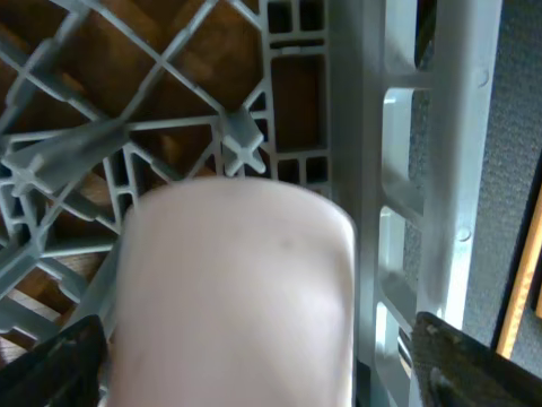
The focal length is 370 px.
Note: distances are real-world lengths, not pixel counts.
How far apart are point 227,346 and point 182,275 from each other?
0.019m

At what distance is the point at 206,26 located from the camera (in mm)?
157

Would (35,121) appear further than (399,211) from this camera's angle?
Yes

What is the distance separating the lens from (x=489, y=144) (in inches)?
7.75

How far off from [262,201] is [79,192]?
116 millimetres

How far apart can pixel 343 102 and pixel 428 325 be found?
3.79 inches

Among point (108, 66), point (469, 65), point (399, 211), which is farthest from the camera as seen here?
point (108, 66)

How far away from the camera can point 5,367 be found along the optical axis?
0.068 metres

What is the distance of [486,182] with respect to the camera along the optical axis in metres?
0.204

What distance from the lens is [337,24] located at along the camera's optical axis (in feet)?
0.480

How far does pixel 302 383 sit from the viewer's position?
81 mm

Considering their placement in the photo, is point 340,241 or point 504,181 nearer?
point 340,241

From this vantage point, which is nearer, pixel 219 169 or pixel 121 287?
pixel 121 287

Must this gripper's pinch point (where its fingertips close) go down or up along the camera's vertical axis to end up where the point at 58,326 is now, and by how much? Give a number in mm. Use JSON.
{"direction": "down", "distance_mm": 33}

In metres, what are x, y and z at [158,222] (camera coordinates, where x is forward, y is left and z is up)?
(0.094, 0.029, -0.005)

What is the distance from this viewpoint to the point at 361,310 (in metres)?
0.158

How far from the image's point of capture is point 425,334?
0.082 m

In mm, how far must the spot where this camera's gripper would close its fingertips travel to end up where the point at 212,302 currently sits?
20

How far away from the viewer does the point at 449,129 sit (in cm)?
9.0

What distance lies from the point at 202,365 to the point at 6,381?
36 mm

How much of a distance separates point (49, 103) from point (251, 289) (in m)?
0.134

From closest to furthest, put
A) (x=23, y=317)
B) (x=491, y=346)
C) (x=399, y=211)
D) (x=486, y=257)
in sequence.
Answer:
(x=399, y=211)
(x=23, y=317)
(x=486, y=257)
(x=491, y=346)

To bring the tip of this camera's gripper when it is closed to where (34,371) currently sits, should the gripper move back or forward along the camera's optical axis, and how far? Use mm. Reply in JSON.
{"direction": "back", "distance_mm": 26}

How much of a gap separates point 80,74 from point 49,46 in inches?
0.65

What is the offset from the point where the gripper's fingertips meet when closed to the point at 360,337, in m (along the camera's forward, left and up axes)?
(0.067, -0.043, -0.025)

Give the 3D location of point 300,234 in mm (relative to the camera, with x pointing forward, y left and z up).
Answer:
(93, -7, -8)

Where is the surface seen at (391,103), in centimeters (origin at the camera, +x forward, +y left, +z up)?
(12.0, -3.9, 3.2)
